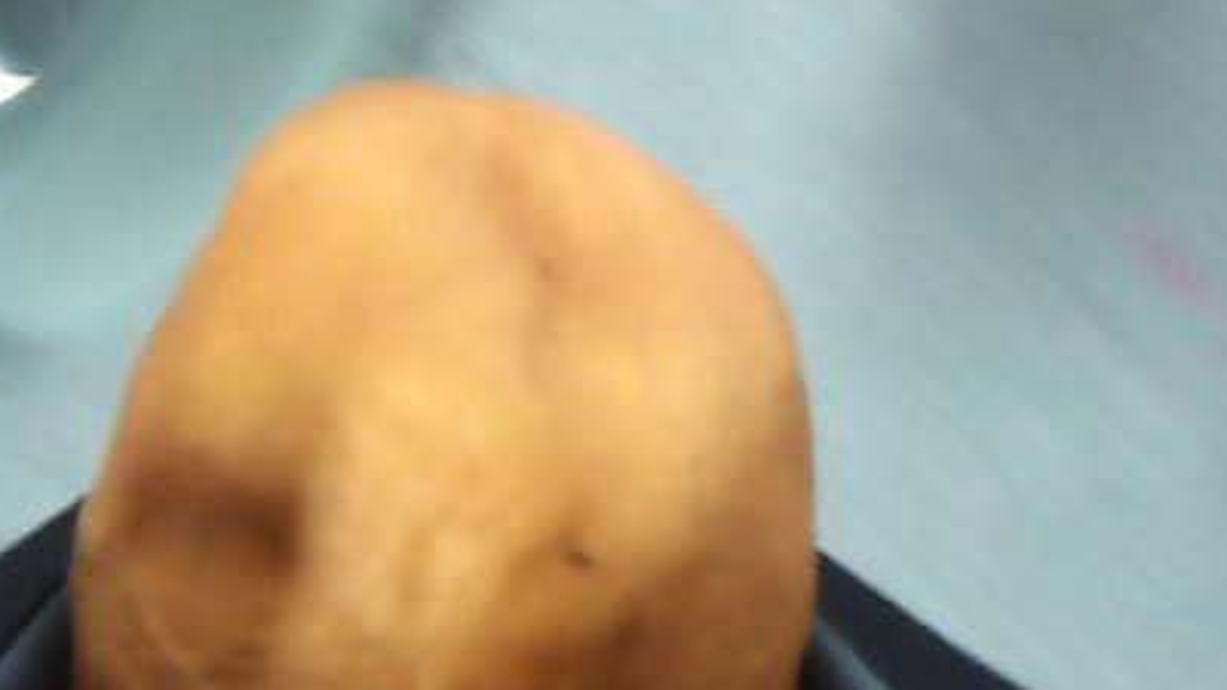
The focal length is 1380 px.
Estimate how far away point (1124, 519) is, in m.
0.31
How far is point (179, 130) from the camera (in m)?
0.26
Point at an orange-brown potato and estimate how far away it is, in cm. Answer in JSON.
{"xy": [443, 587], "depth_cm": 7.9}
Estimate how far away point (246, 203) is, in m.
0.10
